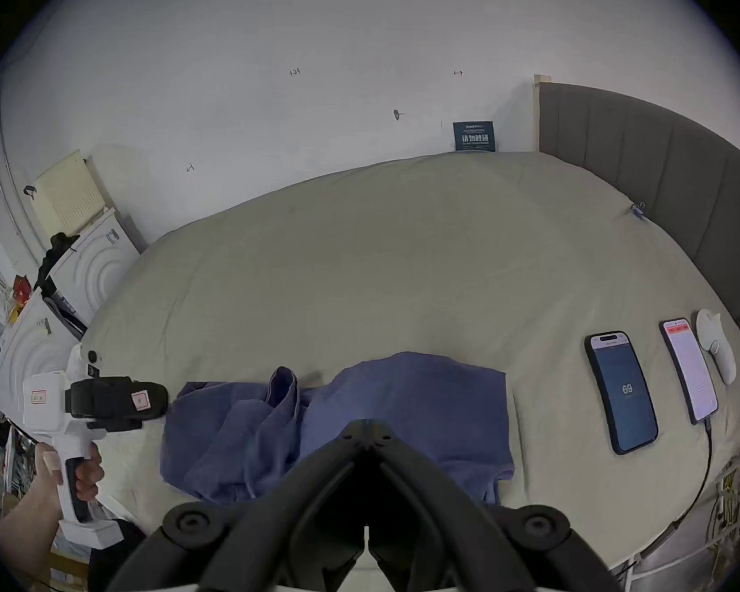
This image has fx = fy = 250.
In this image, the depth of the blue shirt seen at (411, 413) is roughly 19.2cm.
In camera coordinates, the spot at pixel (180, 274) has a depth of 61.5cm.
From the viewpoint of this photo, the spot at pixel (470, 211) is 47.8cm away.
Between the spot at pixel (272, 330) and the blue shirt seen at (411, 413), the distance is 24.9cm.
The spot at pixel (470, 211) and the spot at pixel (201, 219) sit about 124.6cm from each other.
